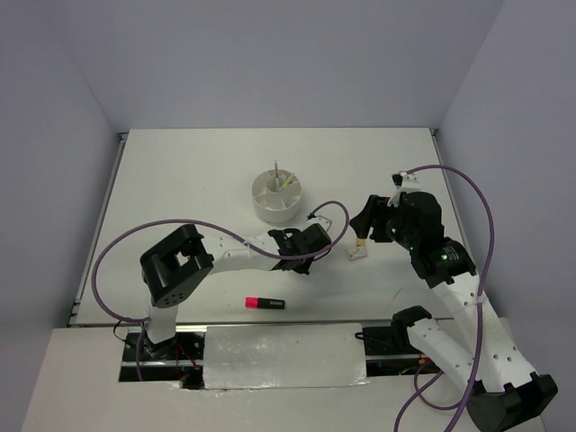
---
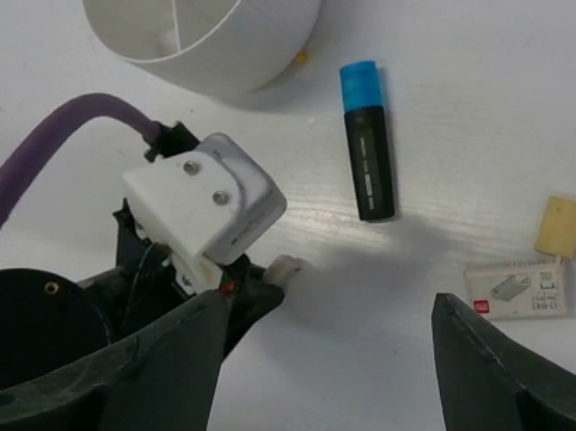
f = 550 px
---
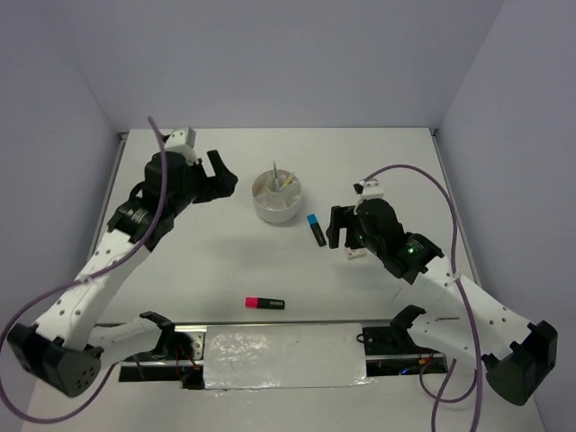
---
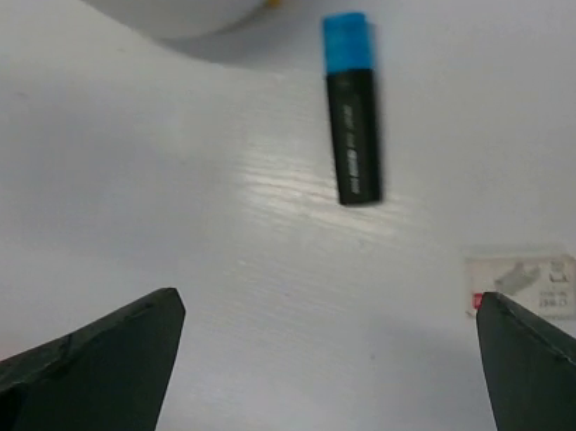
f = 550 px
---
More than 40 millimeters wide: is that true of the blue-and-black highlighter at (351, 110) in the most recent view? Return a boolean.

false

